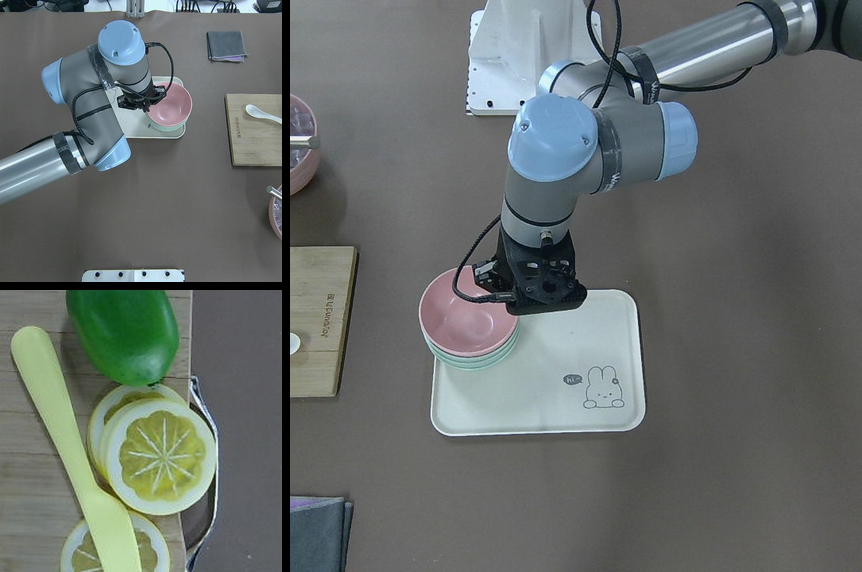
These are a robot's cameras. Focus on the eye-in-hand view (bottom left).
From this vantage point, how far off is point (240, 491)? I need it in cm. approx. 32.0 centimeters
Which is nearest the camera out of point (49, 376) and point (262, 473)? point (49, 376)
Tell me how far into the scene the yellow knife located at (81, 485) sits, measured from the camera. I need it in cm. approx. 28.2 centimeters
If you measured straight from point (101, 458) to the yellow knife located at (81, 485) with a ruler, what would you get? I need it in cm. approx. 1.8 centimeters
Along the viewing direction, how far away is point (81, 472)? I need it in cm. approx. 28.1 centimeters
